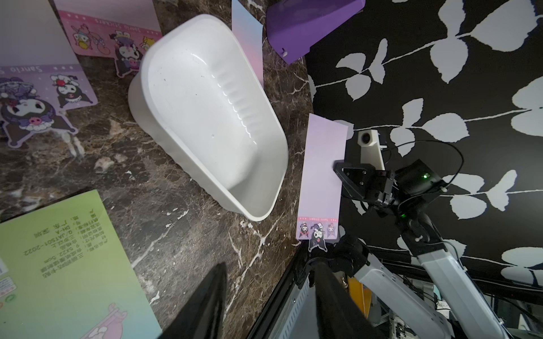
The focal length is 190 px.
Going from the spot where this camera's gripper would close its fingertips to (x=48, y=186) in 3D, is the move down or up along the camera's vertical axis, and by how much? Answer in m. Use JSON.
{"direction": "up", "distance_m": 0.033}

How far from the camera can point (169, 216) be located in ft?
0.773

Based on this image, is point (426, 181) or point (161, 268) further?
point (426, 181)

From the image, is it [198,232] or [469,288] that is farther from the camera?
[469,288]

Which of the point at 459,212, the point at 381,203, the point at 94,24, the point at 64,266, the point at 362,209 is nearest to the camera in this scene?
the point at 64,266

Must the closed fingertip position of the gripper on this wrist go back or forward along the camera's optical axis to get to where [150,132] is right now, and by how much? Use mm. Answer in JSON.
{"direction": "forward", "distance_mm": 109}

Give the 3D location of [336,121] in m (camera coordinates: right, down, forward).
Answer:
(0.260, -0.151, 0.706)

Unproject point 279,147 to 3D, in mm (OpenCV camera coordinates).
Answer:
(24, -29, 345)

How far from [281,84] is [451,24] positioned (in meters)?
0.463

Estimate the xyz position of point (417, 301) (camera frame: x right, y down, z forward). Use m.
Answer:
(0.320, 0.270, 0.401)

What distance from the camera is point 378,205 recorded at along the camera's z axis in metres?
0.341

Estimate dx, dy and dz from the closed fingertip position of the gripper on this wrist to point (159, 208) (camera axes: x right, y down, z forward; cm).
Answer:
(-12.7, -0.1, 13.2)

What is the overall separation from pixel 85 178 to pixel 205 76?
7.66 inches

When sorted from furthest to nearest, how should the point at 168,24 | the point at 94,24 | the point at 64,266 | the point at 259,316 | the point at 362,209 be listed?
the point at 362,209
the point at 259,316
the point at 168,24
the point at 94,24
the point at 64,266

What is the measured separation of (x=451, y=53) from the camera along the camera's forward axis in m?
0.502

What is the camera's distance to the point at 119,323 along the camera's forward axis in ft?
0.620

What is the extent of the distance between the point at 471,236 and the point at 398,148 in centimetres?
33.2

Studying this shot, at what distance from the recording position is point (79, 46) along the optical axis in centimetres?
17.6

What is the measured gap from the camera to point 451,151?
1.841ft

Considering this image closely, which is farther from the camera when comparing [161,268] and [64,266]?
[161,268]

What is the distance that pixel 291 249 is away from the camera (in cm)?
47.7

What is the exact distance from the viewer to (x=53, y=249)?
0.156 m

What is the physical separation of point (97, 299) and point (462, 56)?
83.2 cm

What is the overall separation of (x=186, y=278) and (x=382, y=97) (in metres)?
0.691

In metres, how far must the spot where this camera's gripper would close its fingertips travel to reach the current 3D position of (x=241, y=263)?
0.266

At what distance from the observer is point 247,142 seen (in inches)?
13.99

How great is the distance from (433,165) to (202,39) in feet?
2.346
